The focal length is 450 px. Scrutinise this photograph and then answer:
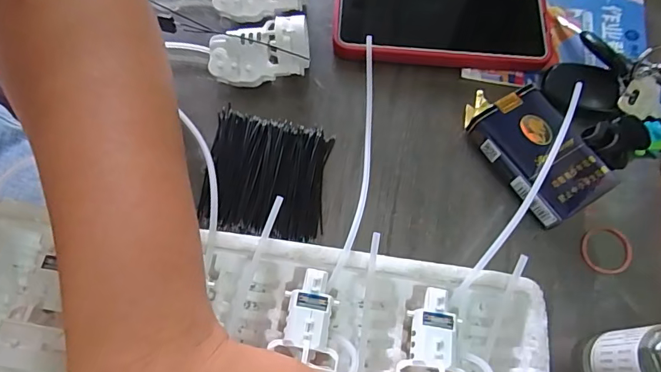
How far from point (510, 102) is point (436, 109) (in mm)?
50

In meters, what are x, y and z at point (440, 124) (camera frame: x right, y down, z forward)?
(0.078, -0.044, 0.322)

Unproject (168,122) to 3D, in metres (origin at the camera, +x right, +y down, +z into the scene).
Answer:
(-0.078, -0.030, 0.218)

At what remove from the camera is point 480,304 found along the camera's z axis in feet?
0.874

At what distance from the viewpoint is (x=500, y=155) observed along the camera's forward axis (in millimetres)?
295

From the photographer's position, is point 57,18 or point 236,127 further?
point 236,127

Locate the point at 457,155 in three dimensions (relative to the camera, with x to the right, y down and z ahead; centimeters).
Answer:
(8.8, -2.1, 31.5)

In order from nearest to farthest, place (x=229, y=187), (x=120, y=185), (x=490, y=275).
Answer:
1. (x=120, y=185)
2. (x=490, y=275)
3. (x=229, y=187)

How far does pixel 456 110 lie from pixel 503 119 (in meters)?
0.036

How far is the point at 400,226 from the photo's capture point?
29.3 centimetres

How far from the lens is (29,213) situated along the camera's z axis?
24.4 cm

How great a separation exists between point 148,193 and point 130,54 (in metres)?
0.071

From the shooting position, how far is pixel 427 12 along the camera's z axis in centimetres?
36.2

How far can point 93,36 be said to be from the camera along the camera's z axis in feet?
0.661

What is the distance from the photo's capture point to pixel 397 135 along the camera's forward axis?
321 millimetres

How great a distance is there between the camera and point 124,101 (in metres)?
0.203

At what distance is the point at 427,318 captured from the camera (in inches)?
8.99

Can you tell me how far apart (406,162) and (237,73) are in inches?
5.15

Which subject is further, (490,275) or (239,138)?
(239,138)

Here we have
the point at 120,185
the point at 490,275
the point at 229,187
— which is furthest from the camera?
the point at 229,187

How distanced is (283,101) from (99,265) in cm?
18.9

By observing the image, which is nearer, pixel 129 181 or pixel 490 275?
pixel 129 181

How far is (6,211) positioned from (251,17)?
0.652 feet
